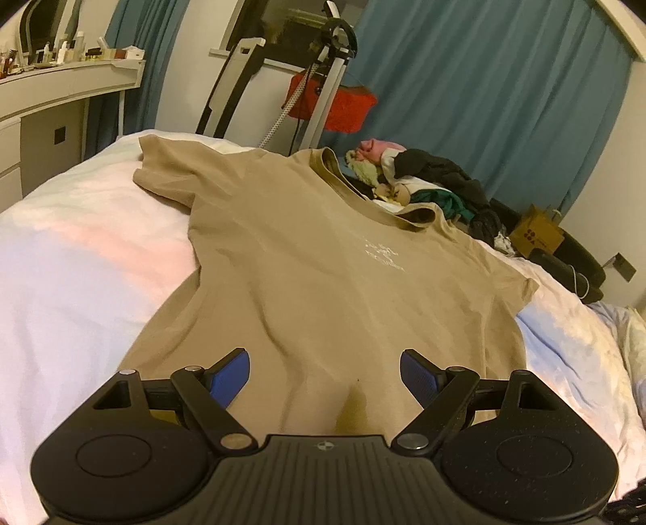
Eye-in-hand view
Question: Could you work out the distance between point (510, 233) and the tan T-shirt at pixel (323, 259)?
A) 0.399 metres B) 0.195 metres C) 1.671 metres D) 0.816 metres
Answer: C

Question: What's the depth to the tan T-shirt at pixel (323, 259)?
A) 0.615 metres B) 0.321 metres
Answer: B

Question: What's the length of the vector from point (515, 493) to point (274, 416)?
A) 0.280 metres B) 0.172 metres
Answer: B

Question: which one is more distant point (515, 493) or point (362, 129)
A) point (515, 493) B) point (362, 129)
Answer: B

Question: Point (108, 350) is how far from the camera?
A) 0.165 metres B) 0.248 metres
Answer: A

Question: Compute the depth of point (284, 224) in camera coordinates.
A) 0.344 metres B) 0.085 metres C) 0.135 metres D) 0.216 metres
Answer: A

